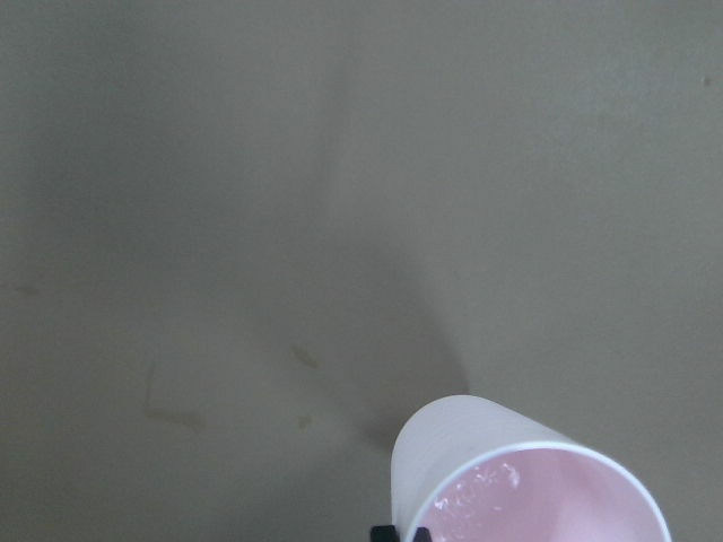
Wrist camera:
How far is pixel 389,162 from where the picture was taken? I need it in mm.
252
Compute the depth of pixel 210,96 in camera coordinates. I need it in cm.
24.6
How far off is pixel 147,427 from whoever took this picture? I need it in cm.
24.2
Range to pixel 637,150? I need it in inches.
10.2
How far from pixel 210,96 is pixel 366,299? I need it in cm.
12.0
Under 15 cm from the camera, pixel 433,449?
no
